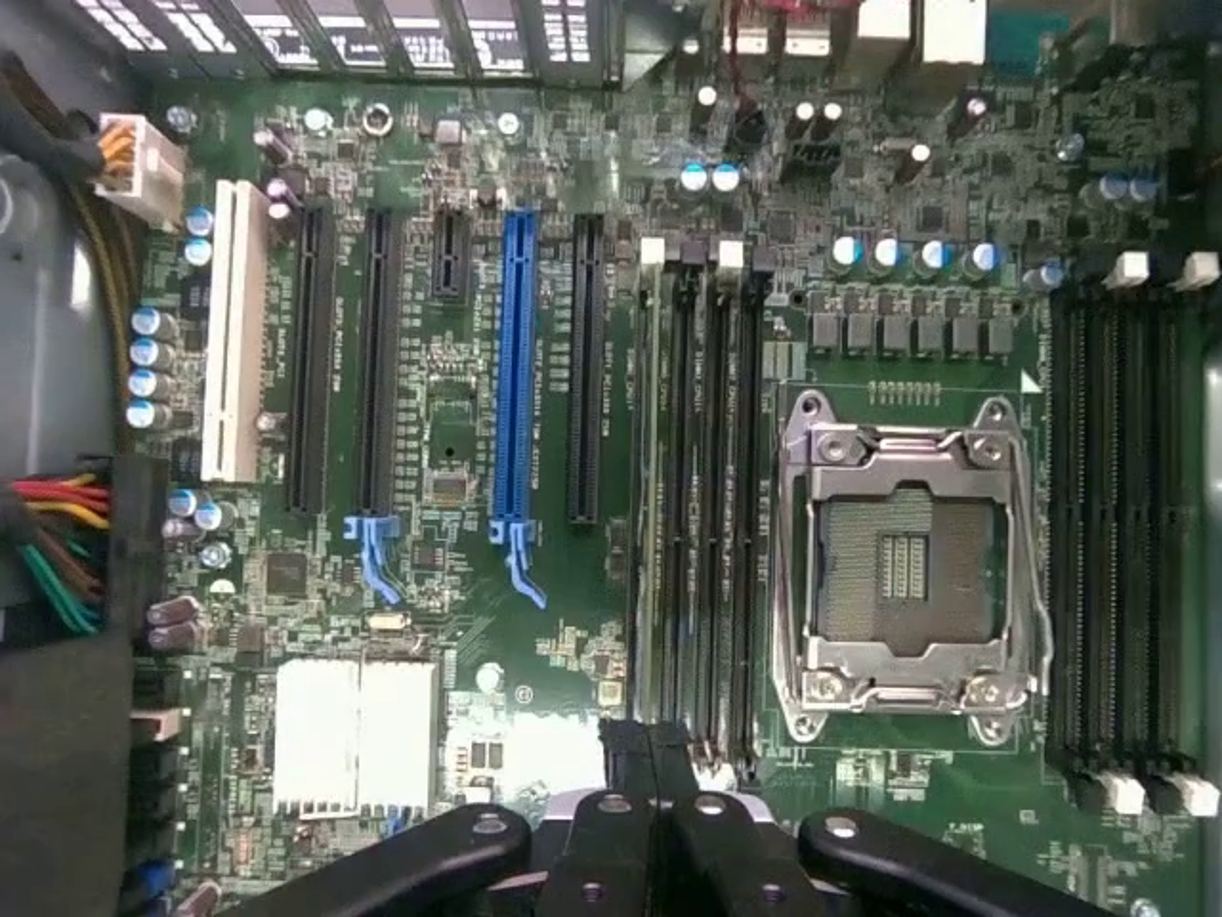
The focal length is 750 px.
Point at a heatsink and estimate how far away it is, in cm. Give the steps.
Location: (354, 721)
Endpoints: (276, 737), (437, 741)
Apparent size = √((437 - 276)² + (741 - 737)²) = 161 px
Real size ≈ 4.5 cm
Distance from the camera = focal length × real size / apparent size = 750 × 4.5 / 161 = 21.0 cm
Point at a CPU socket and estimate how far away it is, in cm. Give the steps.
Location: (905, 577)
Endpoints: (909, 711), (915, 429)
Apparent size = √((915 - 909)² + (711 - 429)²) = 282 px
Real size ≈ 8.2 cm
Distance from the camera = focal length × real size / apparent size = 750 × 8.2 / 282 = 21.8 cm
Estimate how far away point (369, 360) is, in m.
0.220
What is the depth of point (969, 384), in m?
0.224
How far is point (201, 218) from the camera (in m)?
0.218
